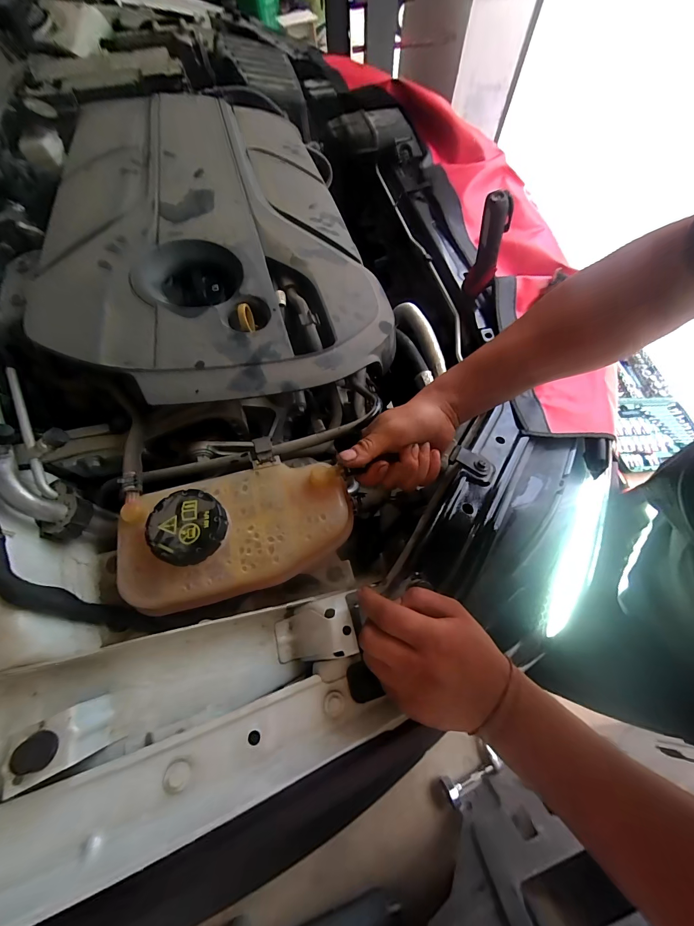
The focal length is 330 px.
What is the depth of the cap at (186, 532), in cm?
31.2
